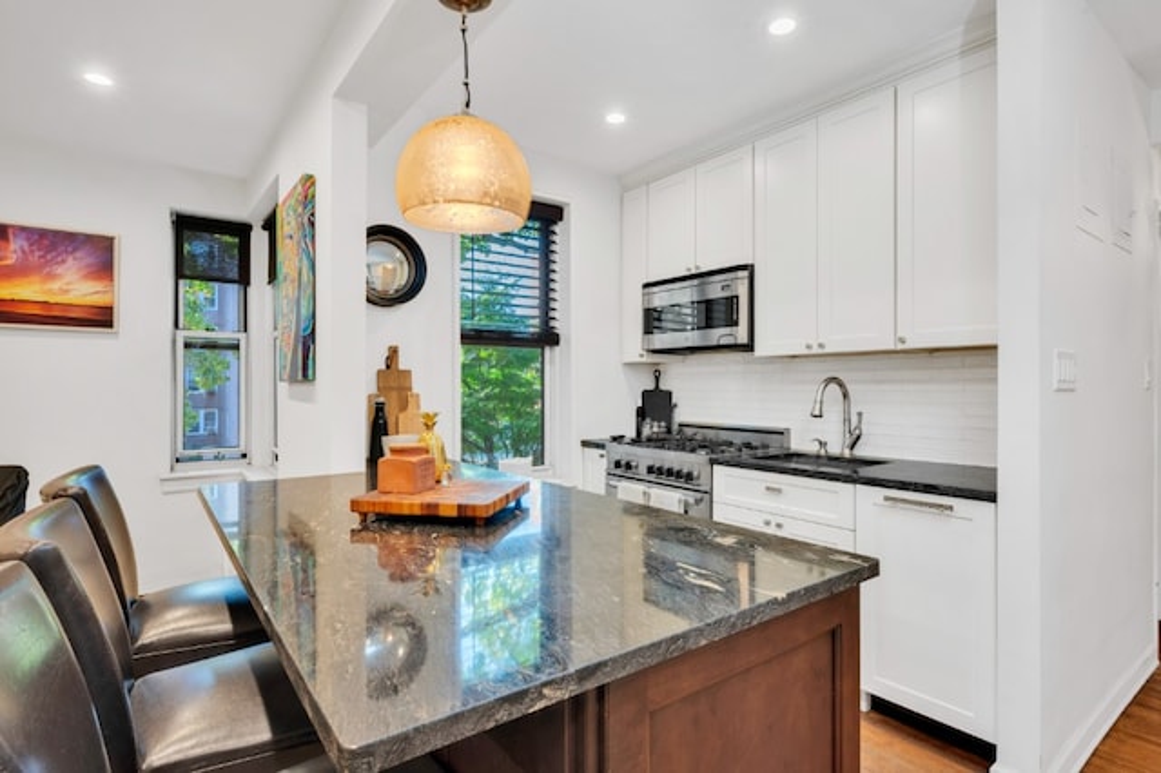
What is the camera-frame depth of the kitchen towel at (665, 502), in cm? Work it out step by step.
Edge pixels: (650, 497), (685, 504)
True span across the line of sight ≈ 18.2 cm
Apparent span = sqrt((685 - 650)^2 + (504 - 497)^2) = 36 px
Focal length ≈ 630 px
Distance from the camera = focal length * true span / apparent span = 630 * 18.2 / 36 = 318.5 cm
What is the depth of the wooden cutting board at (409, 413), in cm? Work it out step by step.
Edge pixels: (410, 391), (410, 435)
True span across the line of sight ≈ 20.7 cm
Apparent span = 435 - 391 = 44 px
Distance from the camera = focal length * true span / apparent span = 630 * 20.7 / 44 = 296.4 cm
